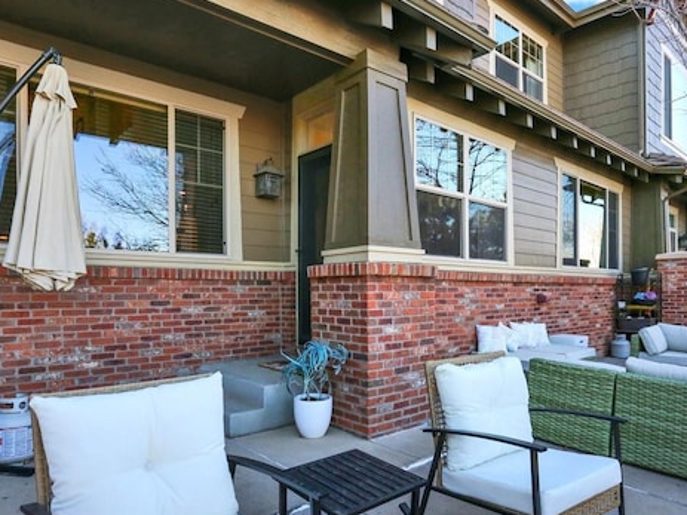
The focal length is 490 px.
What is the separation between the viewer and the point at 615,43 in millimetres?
9137

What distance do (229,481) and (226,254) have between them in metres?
3.42

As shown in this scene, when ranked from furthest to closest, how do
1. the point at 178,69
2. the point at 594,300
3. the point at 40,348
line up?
the point at 594,300
the point at 178,69
the point at 40,348

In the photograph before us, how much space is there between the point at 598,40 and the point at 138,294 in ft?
31.1

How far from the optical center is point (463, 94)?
5.30m

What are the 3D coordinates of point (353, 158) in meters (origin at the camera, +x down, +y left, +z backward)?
(-0.88, -0.10, -4.37)

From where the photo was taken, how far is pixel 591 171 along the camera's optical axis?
26.0 ft

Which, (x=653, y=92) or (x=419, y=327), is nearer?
(x=419, y=327)

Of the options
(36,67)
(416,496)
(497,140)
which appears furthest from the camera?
(497,140)

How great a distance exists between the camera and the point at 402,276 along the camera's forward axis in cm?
420

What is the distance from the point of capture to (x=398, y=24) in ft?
14.4

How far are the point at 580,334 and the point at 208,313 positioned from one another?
5729mm

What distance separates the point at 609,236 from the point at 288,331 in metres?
6.21

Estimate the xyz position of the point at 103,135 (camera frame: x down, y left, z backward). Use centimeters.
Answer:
(-108, 212, -463)

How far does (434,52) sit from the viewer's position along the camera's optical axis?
446 cm

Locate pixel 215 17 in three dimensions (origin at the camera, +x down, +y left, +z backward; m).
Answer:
(-1.76, 0.92, -3.76)

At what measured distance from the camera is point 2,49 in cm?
414

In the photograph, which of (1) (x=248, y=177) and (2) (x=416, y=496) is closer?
(2) (x=416, y=496)

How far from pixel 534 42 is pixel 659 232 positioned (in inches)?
164

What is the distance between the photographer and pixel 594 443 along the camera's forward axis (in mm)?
3419

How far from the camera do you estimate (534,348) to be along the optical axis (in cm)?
585

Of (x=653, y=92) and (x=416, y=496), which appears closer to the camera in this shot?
(x=416, y=496)

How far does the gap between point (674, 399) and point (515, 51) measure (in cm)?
689
